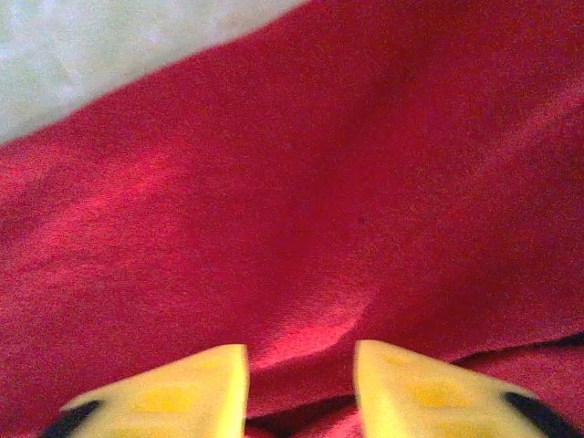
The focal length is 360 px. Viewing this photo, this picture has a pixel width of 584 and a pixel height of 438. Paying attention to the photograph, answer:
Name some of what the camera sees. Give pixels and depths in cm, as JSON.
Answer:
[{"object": "red t-shirt", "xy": [319, 182], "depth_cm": 10.4}]

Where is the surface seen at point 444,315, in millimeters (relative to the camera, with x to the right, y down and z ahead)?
(44, 28, 103)

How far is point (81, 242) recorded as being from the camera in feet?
0.423

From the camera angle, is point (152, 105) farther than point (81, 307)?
No

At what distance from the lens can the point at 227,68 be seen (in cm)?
10.1

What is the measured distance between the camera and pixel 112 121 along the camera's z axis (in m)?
0.109

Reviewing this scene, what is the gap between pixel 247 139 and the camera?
0.106 meters

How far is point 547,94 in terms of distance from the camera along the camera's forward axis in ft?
0.293

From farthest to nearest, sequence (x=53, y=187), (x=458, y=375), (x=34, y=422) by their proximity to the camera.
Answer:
(x=34, y=422)
(x=53, y=187)
(x=458, y=375)

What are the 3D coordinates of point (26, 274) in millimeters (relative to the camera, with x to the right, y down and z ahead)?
(-105, 21, 138)

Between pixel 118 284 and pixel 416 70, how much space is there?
12.4 cm

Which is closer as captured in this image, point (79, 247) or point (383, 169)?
point (383, 169)

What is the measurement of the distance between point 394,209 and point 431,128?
2.4cm

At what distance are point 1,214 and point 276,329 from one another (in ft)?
0.355

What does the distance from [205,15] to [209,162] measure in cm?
4.4

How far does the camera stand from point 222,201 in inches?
4.47

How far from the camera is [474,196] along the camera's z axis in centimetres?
9.8

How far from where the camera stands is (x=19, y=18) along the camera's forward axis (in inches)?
4.64
